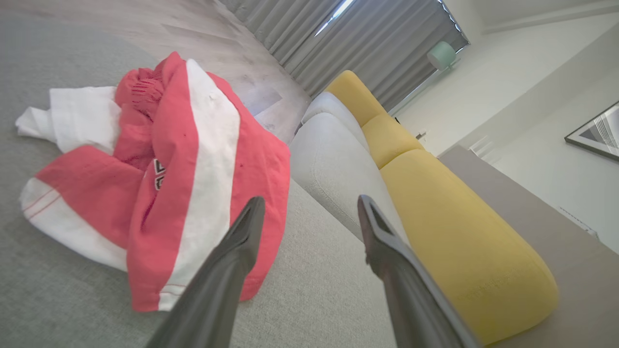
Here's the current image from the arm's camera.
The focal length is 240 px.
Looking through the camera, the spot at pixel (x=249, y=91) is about 1.684 m away.
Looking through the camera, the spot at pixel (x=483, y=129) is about 1.734 m away.
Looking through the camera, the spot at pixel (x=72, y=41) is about 0.253 m away.
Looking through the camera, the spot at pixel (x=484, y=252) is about 0.757 m away.
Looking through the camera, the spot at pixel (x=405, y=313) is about 0.061 m away.
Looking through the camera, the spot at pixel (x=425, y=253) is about 0.907 m away.
